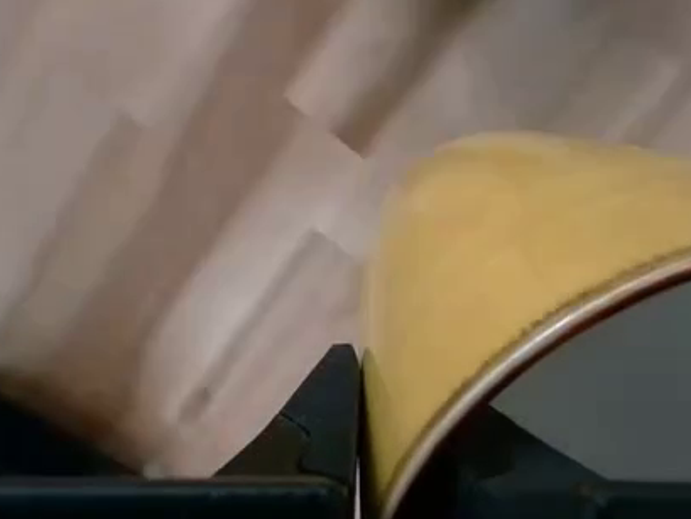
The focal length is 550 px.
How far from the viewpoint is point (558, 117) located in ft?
0.813

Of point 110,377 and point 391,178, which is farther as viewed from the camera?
point 110,377

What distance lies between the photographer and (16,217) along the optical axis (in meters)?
0.257

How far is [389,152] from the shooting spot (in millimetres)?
251

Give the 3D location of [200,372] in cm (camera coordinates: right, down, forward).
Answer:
(-7.6, 5.9, 28.1)

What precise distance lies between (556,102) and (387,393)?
20.7 cm

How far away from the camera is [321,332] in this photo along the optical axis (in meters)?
0.276

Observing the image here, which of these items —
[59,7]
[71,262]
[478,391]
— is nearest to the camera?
[478,391]

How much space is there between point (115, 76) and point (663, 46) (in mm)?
238

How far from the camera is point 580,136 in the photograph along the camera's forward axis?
0.250m

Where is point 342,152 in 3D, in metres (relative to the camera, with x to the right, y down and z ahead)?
(-0.002, -0.048, 0.251)

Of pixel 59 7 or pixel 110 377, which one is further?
pixel 110 377

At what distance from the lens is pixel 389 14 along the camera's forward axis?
0.235 meters

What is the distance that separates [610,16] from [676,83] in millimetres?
43

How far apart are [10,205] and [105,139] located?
0.058 m

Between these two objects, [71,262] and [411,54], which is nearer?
[411,54]

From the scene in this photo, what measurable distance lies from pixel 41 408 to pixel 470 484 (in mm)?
293

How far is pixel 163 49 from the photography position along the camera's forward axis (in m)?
0.237

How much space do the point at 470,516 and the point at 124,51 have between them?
24.0 centimetres

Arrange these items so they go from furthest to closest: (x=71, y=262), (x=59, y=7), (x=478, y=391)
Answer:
1. (x=71, y=262)
2. (x=59, y=7)
3. (x=478, y=391)

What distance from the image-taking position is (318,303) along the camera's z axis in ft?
0.890

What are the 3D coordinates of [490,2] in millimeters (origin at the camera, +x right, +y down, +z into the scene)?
(61, -108, 234)

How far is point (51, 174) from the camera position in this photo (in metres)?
0.251
